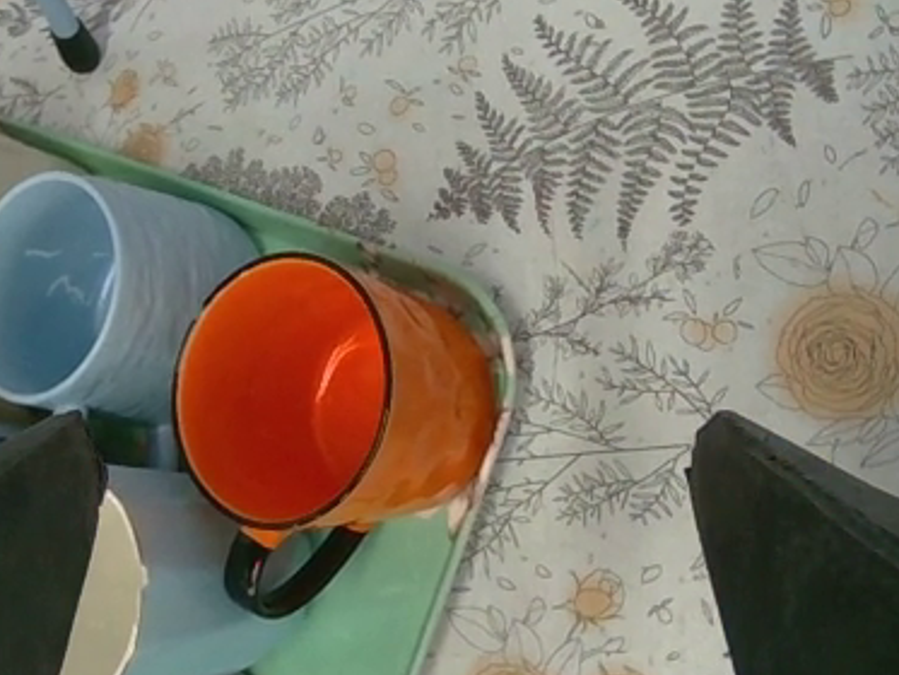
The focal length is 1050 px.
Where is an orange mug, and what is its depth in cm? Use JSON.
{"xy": [333, 382], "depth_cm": 41.6}
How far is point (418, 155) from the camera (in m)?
0.430
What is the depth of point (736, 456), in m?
0.130
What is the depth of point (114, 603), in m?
0.334
